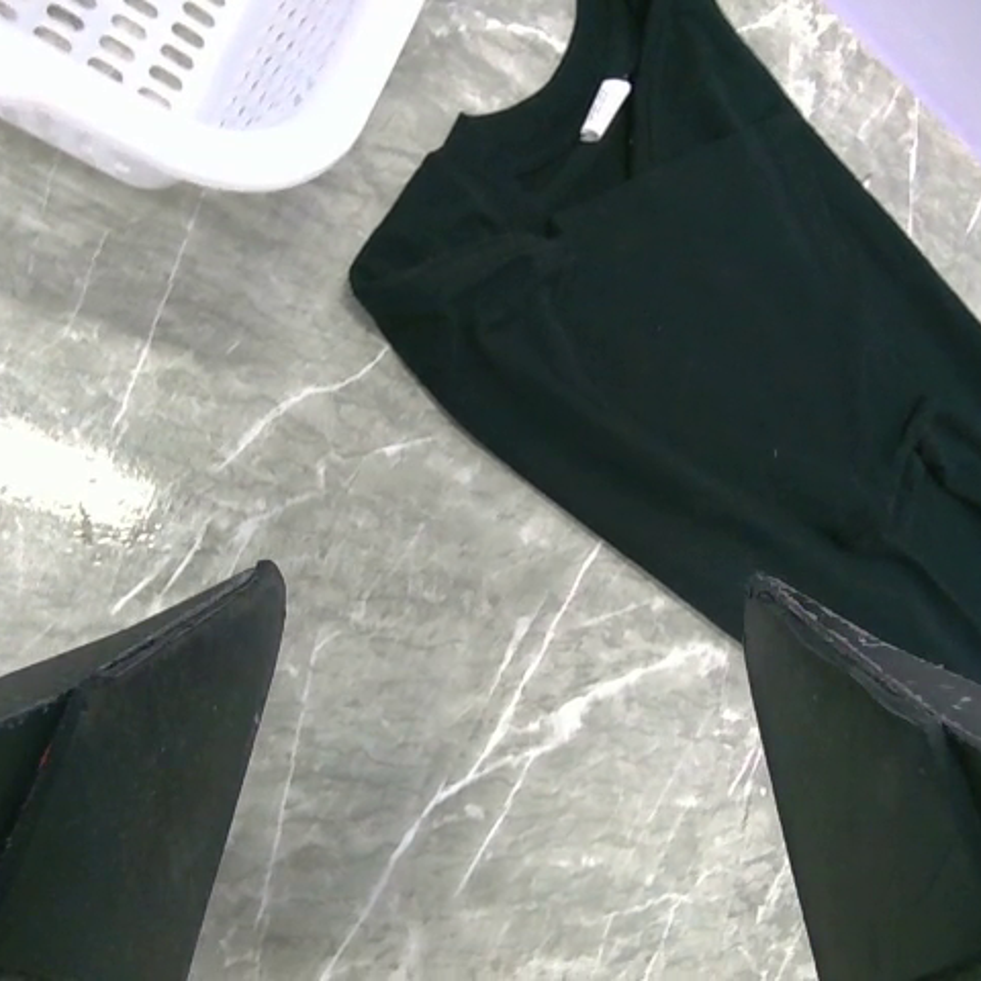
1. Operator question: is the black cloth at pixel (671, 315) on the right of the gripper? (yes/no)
Yes.
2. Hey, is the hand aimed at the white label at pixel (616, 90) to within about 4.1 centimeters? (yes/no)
No.
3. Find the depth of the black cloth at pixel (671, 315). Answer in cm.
It's 38.0 centimeters away.
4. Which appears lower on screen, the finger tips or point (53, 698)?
In the photo, point (53, 698) appears lower than the finger tips.
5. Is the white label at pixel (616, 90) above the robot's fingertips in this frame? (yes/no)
Yes.
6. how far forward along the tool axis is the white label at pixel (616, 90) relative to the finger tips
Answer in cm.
That'd be 29.8 centimeters.
